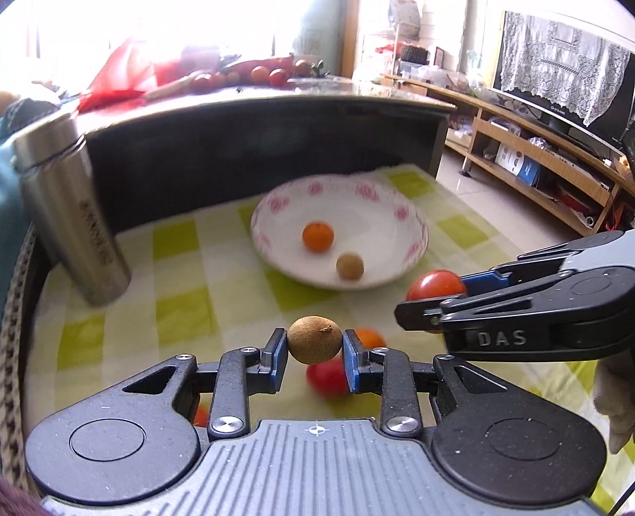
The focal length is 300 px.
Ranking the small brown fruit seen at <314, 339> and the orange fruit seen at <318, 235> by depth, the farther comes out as the orange fruit.
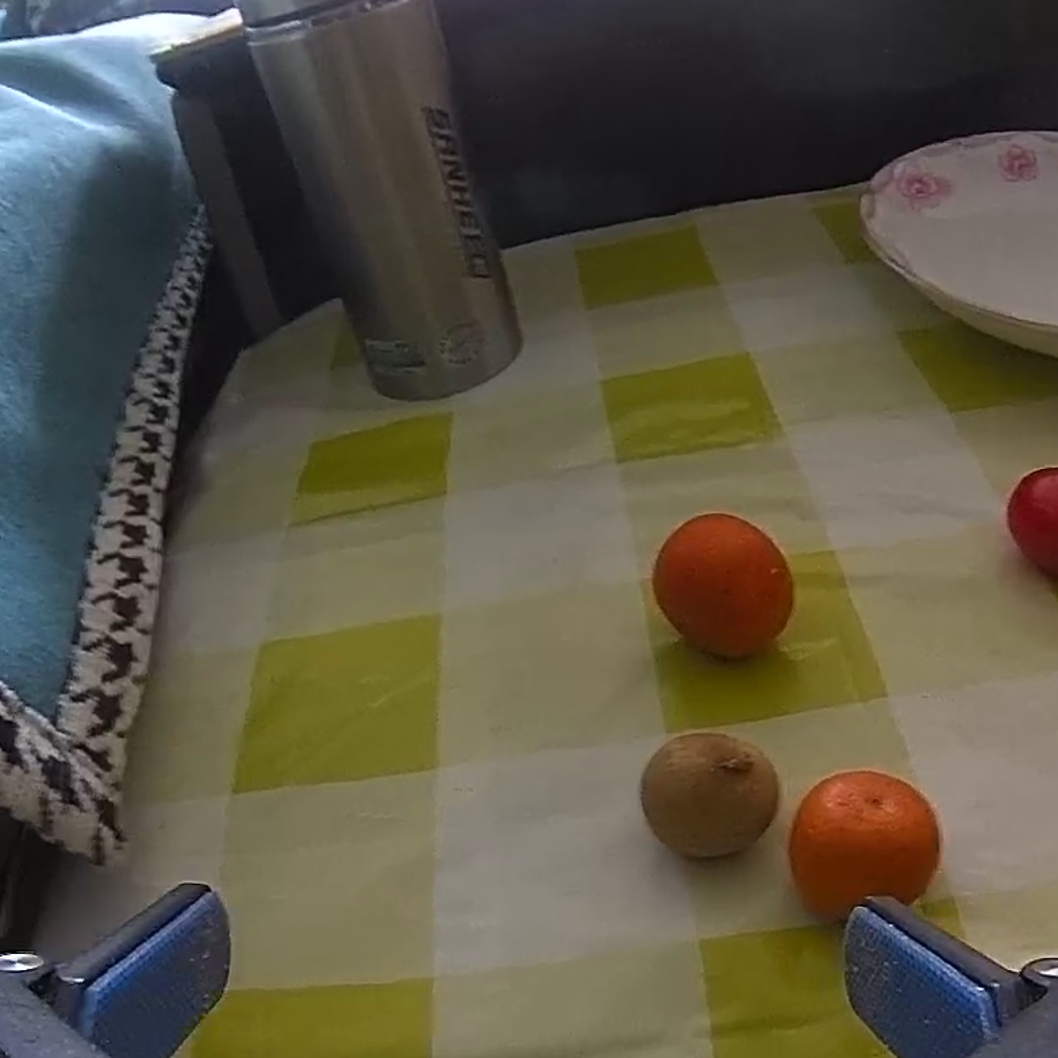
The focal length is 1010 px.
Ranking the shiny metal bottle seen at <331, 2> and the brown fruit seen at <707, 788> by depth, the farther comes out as the shiny metal bottle.
